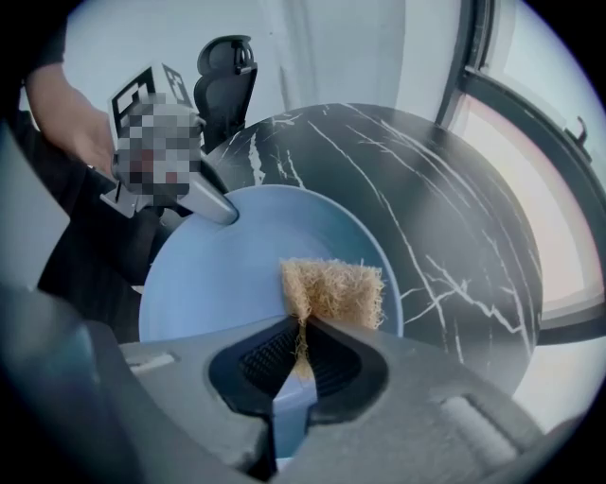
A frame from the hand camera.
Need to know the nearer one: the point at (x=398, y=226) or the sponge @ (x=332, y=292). The sponge @ (x=332, y=292) is in front.
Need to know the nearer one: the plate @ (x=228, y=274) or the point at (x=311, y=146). The plate @ (x=228, y=274) is in front.
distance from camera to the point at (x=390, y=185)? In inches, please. 6.6 in from the camera.
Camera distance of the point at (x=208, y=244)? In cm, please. It's roughly 15.5 cm from the lens.
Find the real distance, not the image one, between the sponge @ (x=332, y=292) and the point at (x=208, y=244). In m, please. Just about 0.152 m.
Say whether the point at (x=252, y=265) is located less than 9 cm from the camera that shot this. No.
